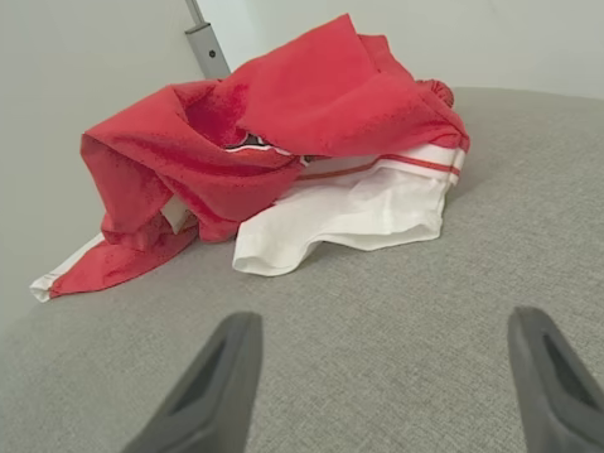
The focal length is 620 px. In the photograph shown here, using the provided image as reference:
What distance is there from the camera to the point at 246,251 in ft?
1.207

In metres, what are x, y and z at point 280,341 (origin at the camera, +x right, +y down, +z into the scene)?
(-0.011, 0.057, 0.312)

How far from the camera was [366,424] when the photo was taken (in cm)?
23.9

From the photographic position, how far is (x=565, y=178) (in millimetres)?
343

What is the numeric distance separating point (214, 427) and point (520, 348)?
5.0 centimetres

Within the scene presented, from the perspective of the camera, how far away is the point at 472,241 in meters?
0.317

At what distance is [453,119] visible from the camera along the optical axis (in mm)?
349

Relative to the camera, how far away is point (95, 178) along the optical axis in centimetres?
41.5

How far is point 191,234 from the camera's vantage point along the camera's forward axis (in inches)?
18.30

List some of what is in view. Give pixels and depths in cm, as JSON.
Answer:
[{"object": "garment", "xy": [270, 153], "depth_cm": 39.6}]

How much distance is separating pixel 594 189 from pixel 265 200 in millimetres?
201

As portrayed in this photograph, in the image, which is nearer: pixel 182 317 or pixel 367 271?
pixel 367 271

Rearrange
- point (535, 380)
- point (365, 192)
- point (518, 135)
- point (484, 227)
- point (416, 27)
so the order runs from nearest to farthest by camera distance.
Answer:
1. point (535, 380)
2. point (484, 227)
3. point (365, 192)
4. point (518, 135)
5. point (416, 27)

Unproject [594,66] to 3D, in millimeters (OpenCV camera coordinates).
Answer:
(303, -169, 627)

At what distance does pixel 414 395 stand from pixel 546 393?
163mm

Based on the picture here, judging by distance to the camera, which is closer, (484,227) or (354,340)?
(354,340)

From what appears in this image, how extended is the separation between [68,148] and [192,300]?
789 mm

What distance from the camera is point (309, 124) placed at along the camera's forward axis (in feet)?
1.241
